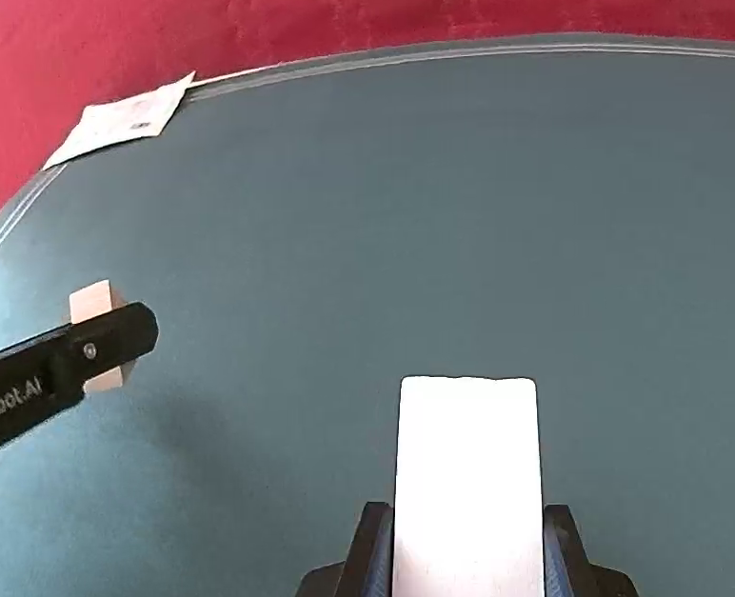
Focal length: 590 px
The depth of the white rectangular block at (468, 512) is 10.5cm.
From the table at (700, 312) to the paper packet at (129, 122) it is 48.8cm.
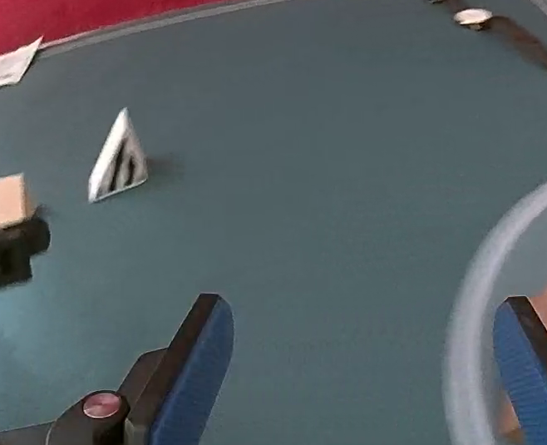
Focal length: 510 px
The depth of the spot at pixel (199, 182) is 31.9cm.
From the spot at pixel (405, 174) to the wristwatch at (490, 22) it is 20.1cm.
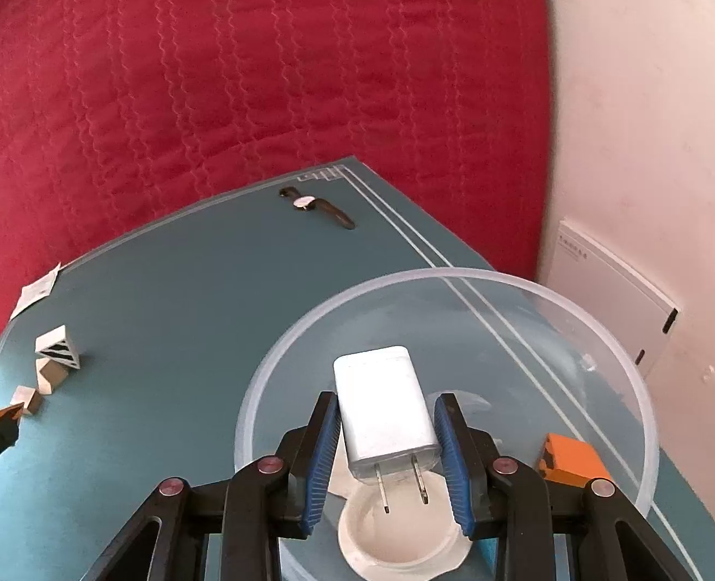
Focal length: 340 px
The depth of the white charger at (384, 406) is 10.7cm.
From the spot at pixel (582, 491) to the white charger at (384, 406) it is 6.8cm.
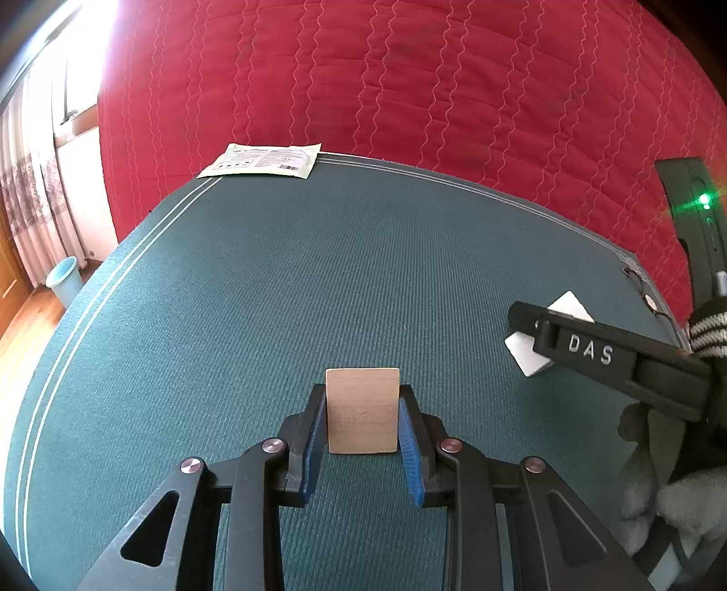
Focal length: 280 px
The depth of the red quilt at (409, 82) is 27.8cm.
From the white block at (527, 357) to the red quilt at (409, 82) it is 36.9cm.
